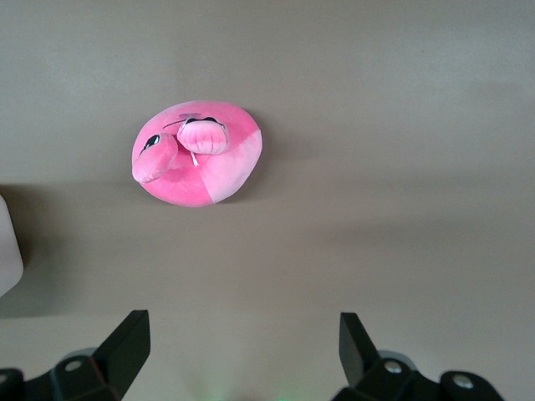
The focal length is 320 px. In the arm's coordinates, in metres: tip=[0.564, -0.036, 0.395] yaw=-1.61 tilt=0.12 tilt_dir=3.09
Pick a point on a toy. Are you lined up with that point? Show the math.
Toy: pixel (196, 163)
Spot straight below the gripper: (260, 182)
Gap right in the picture: about -0.072 m
Gap up in the picture: about 0.052 m
Picture right, in the arm's axes = (cos(yaw), sin(yaw)) = (cos(-1.61), sin(-1.61)) = (-0.039, -0.999)
Picture up, in the arm's axes = (-sin(yaw), cos(yaw)) = (0.999, -0.039)
Move = gap right * picture right + gap up * picture up = -0.072 * (-0.039, -0.999) + 0.052 * (0.999, -0.039) = (0.055, 0.070) m
New position = tip + move = (0.564, -0.036) + (0.055, 0.070) = (0.619, 0.034) m
Distance to move = sqrt(0.055^2 + 0.070^2) = 0.089 m
Lined up (within 0.02 m)? 0.089 >= 0.02, so no
